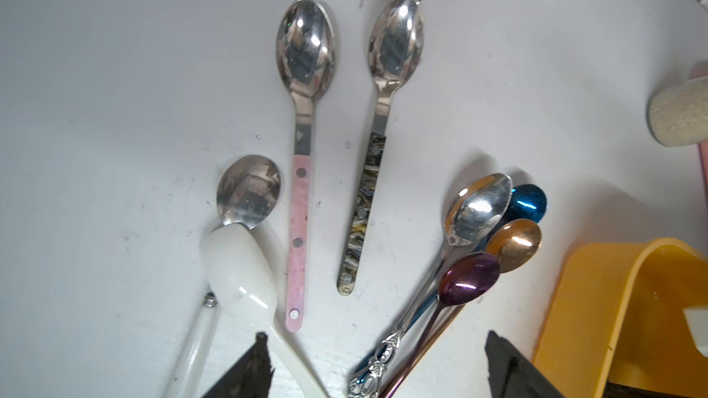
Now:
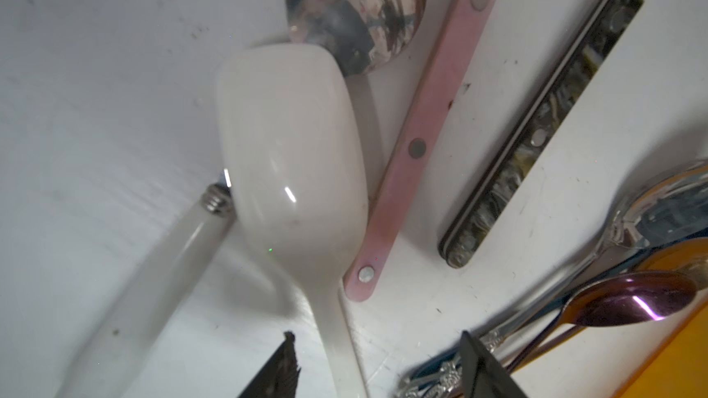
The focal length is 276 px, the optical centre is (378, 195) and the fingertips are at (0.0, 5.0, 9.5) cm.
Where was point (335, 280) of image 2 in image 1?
[274, 325]
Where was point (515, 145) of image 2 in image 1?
[352, 221]
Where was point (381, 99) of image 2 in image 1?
[276, 226]
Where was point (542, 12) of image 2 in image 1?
[344, 156]
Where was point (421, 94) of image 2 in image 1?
[292, 218]
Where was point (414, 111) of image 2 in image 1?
[292, 226]
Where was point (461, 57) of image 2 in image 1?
[304, 196]
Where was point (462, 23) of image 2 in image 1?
[297, 184]
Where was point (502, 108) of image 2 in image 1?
[342, 205]
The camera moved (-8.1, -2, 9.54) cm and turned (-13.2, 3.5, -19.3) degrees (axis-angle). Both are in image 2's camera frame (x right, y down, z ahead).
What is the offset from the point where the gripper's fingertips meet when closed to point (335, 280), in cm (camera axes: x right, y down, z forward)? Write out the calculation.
In image 1: (274, 325)
Lens distortion: small
Corrected for the turn = (274, 325) rotated by (13.2, -3.5, 19.3) degrees = (236, 216)
Disparity in x = 236 − 335 = -99 px
Pixels from centre = 236 − 378 = -142 px
Depth = (focal length × move right − pixels from centre × move ahead) / disparity = (276 × (-8.1) − (-142) × 9.54) / (-99) = (-2235.6 − (-1354.68)) / (-99) = -880.92 / (-99) = 8.9 cm
Right of the camera ≈ -1.4 cm
Down from the camera ≈ 2.6 cm
From the fingertips = (right, down, depth) − fingertips = (-1.4, 2.6, 8.9) − (0.0, 5.0, 9.5) = (-1.4, -2.4, -0.6) cm
Would closing now pinch that exact spot? no
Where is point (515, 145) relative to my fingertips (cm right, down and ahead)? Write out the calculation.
In image 1: (352, 221)
Lens distortion: small
Corrected for the turn = (352, 221) rotated by (13.2, -3.5, 19.3) degrees = (338, 145)
Disparity in x = 338 − 515 = -177 px
Pixels from centre = 338 − 378 = -40 px
Depth = (focal length × move right − pixels from centre × move ahead) / disparity = (276 × (-8.1) − (-40) × 9.54) / (-177) = (-2235.6 − (-381.6)) / (-177) = -1854 / (-177) = 10.5 cm
Right of the camera = (x − centre x) × depth / focal length = (515 − 378) × 10.5 / 276 = 5.2 cm
Down from the camera = (y − centre y) × depth / focal length = (145 − 195) × 10.5 / 276 = -1.9 cm
From the fingertips = (right, down, depth) − fingertips = (5.2, -1.9, 10.5) − (0.0, 5.0, 9.5) = (5.2, -6.9, 1.0) cm
Would closing now pinch that exact spot? no
